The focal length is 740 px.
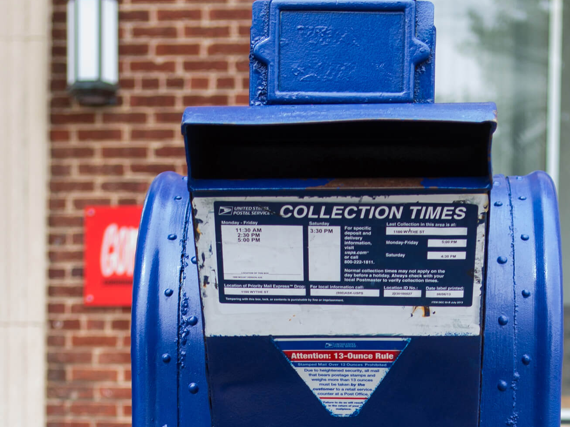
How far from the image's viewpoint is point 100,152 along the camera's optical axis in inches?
145

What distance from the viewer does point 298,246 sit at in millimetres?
1366

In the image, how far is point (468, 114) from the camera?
4.03ft

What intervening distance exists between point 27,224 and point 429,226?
2779mm

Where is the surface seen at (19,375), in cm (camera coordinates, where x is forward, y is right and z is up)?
(364, -127, -78)

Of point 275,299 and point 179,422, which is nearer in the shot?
point 275,299

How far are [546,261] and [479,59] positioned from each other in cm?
221

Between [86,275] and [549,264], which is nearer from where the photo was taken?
[549,264]

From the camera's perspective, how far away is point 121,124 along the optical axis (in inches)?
145

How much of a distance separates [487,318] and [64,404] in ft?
8.62

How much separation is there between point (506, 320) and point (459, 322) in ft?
0.98

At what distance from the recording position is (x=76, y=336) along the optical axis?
12.0ft

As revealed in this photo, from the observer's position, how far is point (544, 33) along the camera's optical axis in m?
3.58

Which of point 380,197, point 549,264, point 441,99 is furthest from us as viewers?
point 441,99

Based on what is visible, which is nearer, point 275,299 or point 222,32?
point 275,299

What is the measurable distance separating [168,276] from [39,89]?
229 centimetres

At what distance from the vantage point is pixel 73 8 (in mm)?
3530

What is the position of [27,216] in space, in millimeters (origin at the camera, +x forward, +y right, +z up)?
(3667, -1234, -17)

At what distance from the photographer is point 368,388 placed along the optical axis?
4.70 feet

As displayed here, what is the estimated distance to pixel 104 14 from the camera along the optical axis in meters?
3.54

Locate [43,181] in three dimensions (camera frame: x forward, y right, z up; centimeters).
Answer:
(367, -116, 15)

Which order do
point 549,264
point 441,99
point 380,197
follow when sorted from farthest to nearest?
point 441,99 > point 549,264 > point 380,197

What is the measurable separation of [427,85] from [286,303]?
65 cm
